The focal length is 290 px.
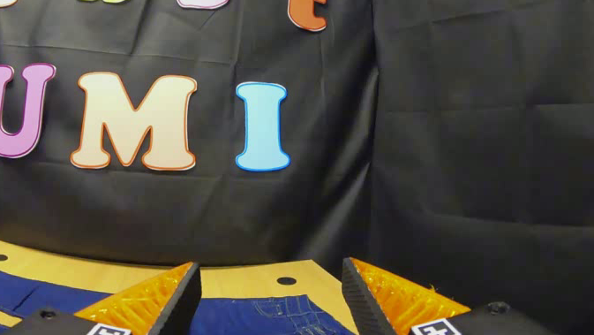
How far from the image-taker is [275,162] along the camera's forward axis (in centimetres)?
84.2

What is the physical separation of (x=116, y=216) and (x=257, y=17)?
78.9 centimetres

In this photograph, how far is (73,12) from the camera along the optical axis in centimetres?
46.7

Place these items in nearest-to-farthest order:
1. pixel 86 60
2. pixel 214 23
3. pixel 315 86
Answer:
pixel 86 60, pixel 214 23, pixel 315 86

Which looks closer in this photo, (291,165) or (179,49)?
(179,49)

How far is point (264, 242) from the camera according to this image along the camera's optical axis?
0.88 metres

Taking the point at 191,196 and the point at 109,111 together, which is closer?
the point at 109,111

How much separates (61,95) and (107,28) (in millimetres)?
241

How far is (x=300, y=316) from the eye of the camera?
0.55 meters

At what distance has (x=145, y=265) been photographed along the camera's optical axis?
0.71 metres

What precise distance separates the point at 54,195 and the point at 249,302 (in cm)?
60.1

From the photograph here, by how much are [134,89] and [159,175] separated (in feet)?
0.87

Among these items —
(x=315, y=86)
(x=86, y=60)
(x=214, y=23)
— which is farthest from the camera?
(x=315, y=86)

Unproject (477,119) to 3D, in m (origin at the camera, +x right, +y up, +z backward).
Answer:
(0.572, 0.150, -0.742)

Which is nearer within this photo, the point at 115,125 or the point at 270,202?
the point at 115,125

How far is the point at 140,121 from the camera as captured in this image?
633mm

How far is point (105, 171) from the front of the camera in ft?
2.00

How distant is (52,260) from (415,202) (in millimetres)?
1201

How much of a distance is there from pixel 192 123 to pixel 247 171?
0.22 meters

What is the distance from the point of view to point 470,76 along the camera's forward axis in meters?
0.73

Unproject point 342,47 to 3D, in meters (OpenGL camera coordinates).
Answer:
(0.172, 0.486, -0.925)

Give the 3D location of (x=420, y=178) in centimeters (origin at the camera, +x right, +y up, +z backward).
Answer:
(43.6, -5.1, -92.8)

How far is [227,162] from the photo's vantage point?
0.77m
